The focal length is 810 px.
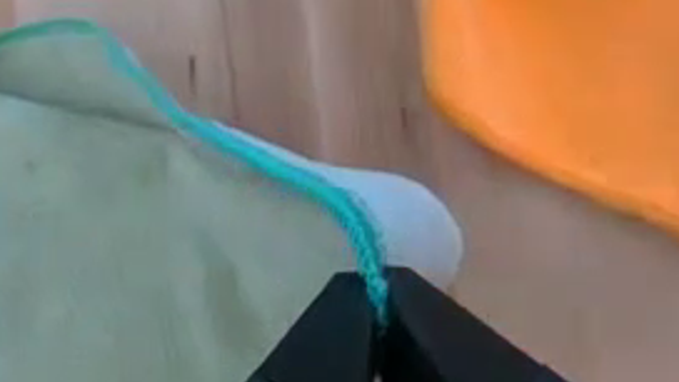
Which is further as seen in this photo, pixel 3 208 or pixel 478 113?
pixel 3 208

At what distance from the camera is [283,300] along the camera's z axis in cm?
31.5

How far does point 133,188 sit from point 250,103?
2.39 inches

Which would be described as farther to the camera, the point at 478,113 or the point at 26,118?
the point at 26,118

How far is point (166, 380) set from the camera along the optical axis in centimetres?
32.2

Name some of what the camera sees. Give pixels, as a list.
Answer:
- green towel (348, 263)

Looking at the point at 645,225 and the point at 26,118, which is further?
the point at 26,118

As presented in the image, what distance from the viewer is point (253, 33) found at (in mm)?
327

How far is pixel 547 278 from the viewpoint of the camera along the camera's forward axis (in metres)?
0.297

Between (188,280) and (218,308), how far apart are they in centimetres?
1.7

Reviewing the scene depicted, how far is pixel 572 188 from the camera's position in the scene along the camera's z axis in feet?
0.949

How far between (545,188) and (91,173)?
0.183 m

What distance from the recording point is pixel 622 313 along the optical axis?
29.1 cm

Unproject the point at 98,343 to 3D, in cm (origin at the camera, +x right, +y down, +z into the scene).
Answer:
(-9.9, 6.2, 32.9)

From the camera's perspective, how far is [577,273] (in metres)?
0.295

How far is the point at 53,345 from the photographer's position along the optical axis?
33.3cm

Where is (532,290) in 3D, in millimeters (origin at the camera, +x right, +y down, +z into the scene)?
(69, 36, 297)
